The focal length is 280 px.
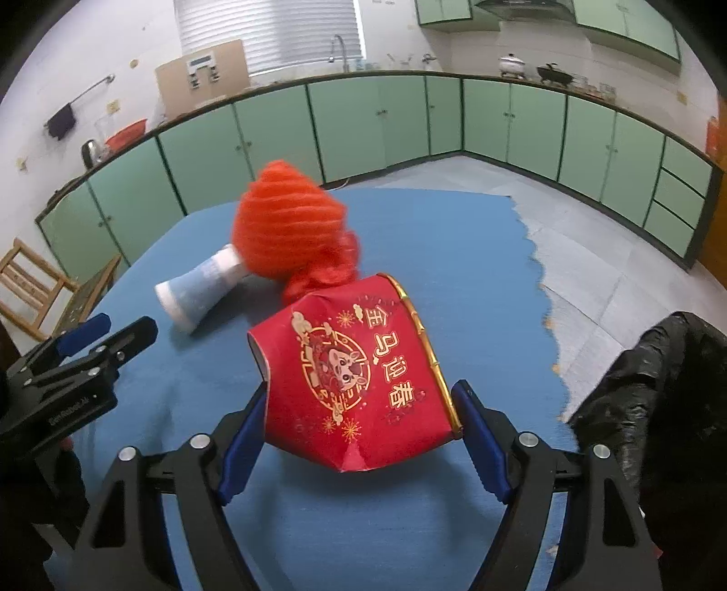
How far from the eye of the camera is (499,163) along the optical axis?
188.3cm

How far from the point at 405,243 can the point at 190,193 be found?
58.74 inches

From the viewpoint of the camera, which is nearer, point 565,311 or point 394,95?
point 565,311

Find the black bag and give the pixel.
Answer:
[673, 391]

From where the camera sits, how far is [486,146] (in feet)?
6.206

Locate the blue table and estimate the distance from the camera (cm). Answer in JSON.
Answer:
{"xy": [455, 255], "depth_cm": 23.8}

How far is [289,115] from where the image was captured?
126.6 centimetres

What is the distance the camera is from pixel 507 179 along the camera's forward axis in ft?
5.461

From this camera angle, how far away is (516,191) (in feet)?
4.998

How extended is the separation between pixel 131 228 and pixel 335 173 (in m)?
1.308

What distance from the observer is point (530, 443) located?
0.214 ft

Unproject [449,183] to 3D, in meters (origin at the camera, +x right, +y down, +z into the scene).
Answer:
(0.562, -0.830, 1.648)

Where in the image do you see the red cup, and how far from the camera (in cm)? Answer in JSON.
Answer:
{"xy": [350, 378], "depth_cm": 10.9}

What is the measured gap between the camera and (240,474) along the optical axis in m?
0.068

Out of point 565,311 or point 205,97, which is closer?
point 565,311

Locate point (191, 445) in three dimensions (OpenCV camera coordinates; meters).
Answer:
(-0.052, 0.041, 0.064)

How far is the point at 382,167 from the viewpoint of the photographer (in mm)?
1823

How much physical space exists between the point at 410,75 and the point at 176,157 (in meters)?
1.621

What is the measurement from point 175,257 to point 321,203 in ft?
0.957

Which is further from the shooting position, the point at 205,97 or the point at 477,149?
the point at 477,149
